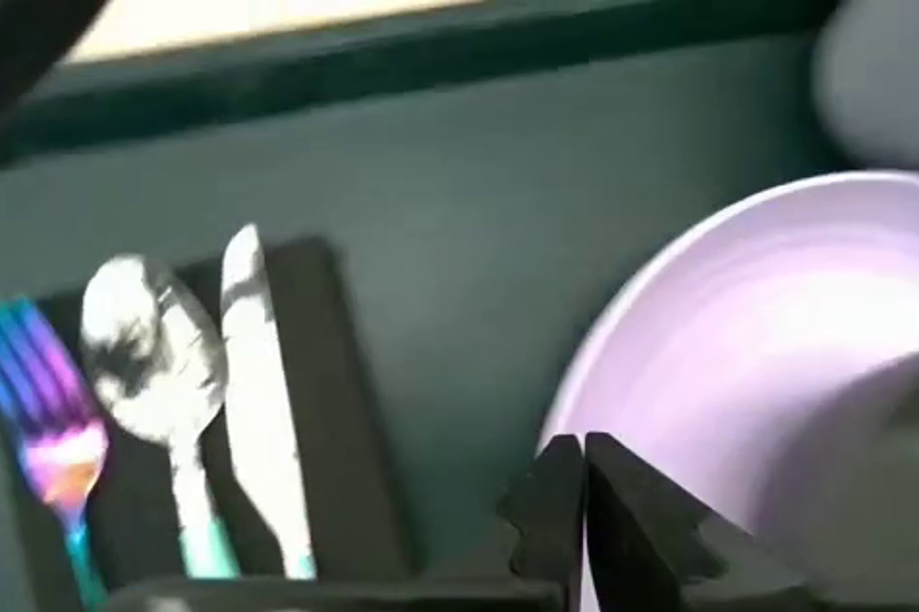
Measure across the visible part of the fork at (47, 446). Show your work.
True size ≈ 2.9 cm
Endpoints: (18, 461), (101, 420)
Size in the image = √((101 - 18)² + (461 - 420)²) = 93 px
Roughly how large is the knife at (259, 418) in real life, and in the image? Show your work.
True size ≈ 10.4 cm
Endpoints: (232, 239), (277, 537)
Size in the image = √((277 - 232)² + (537 - 239)²) = 301 px
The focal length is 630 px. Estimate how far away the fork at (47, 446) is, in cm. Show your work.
Depth = focal length · true size / size in the image = 630 · 2.9 / 93 = 19.6 cm
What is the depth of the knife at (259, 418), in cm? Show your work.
Depth = focal length · true size / size in the image = 630 · 10.4 / 301 = 21.8 cm
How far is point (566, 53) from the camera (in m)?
0.23
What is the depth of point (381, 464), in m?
0.22
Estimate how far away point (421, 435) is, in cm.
22.4
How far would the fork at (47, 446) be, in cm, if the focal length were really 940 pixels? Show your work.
Depth = focal length · true size / size in the image = 940 · 2.9 / 93 = 29.3 cm
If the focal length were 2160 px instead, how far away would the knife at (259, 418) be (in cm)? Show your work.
Depth = focal length · true size / size in the image = 2160 · 10.4 / 301 = 74.6 cm
